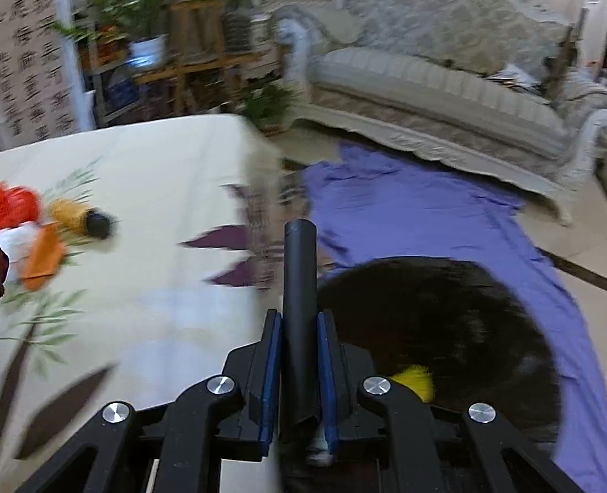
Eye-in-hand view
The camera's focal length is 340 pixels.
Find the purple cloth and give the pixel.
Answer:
(438, 223)
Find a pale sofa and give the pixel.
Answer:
(438, 63)
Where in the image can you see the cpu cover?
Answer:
Cpu cover not found
